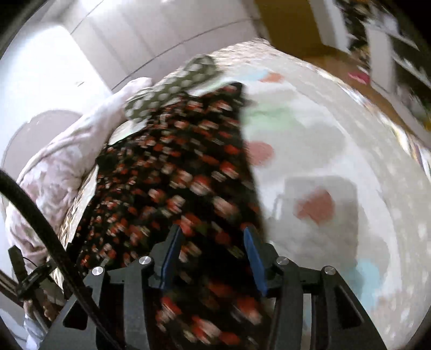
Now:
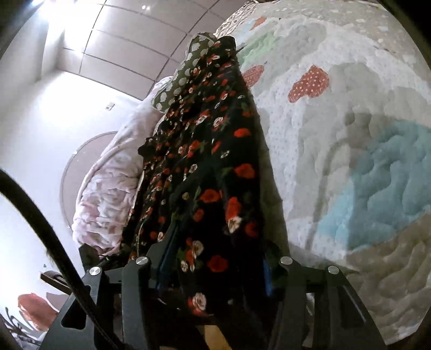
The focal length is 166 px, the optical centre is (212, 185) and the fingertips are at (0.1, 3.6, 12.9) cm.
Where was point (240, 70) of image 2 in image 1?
[245, 135]
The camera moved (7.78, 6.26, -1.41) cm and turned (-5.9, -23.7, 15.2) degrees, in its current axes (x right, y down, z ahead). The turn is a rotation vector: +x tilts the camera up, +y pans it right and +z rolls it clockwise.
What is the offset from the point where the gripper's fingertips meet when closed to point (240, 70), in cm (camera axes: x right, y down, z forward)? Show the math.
In image 1: (245, 135)
Lens distortion: too large to triangulate
Estimated depth ~ 23.4 cm
Right of the camera ~ 4.9 cm
Down from the camera ~ -19.9 cm
Offset = (right, down, depth) - fingertips = (4.9, -19.9, 23.4) - (0.1, 3.6, 12.9) = (4.8, -23.5, 10.5) cm
Would closing now pinch that exact spot? no
